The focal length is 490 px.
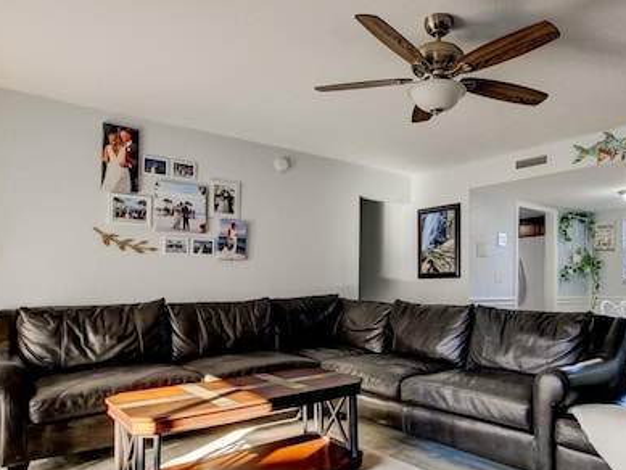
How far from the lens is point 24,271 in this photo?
12.7ft

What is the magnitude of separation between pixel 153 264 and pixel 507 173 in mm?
3555

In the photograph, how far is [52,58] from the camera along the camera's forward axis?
331cm

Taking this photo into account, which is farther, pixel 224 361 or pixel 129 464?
pixel 224 361

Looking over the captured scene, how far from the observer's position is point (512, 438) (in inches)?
99.0

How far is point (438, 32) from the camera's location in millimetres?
2462

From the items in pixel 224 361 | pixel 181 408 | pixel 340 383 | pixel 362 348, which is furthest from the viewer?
pixel 362 348

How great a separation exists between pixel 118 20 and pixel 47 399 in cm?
208

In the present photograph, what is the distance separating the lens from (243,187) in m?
4.91

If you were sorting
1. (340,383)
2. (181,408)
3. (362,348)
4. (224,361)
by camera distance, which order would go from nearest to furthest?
1. (181,408)
2. (340,383)
3. (224,361)
4. (362,348)

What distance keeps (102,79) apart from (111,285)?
5.23 feet

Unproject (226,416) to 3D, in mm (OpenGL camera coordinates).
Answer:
(-393, -846, -2339)

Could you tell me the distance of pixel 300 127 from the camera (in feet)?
14.7

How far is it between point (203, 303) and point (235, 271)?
1.95ft

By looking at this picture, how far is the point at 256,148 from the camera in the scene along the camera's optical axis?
16.5 ft

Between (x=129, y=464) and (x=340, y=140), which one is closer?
(x=129, y=464)

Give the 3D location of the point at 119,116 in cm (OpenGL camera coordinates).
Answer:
(-155, 96, -432)

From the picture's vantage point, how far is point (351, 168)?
18.6ft

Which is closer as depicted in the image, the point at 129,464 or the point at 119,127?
the point at 129,464

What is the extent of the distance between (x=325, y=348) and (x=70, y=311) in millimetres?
2025

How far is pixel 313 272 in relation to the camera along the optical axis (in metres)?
5.33

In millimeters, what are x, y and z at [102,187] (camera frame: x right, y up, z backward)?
(-1646, 370, -4192)

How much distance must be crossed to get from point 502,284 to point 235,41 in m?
4.32
